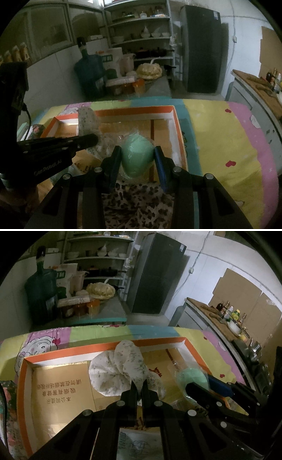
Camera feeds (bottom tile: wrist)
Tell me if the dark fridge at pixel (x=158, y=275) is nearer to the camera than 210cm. yes
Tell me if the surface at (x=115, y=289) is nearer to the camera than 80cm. no
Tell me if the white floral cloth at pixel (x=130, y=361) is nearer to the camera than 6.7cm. no
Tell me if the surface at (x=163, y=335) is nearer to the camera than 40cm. yes
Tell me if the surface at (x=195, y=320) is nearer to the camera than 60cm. no
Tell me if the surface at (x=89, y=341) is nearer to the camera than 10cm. no
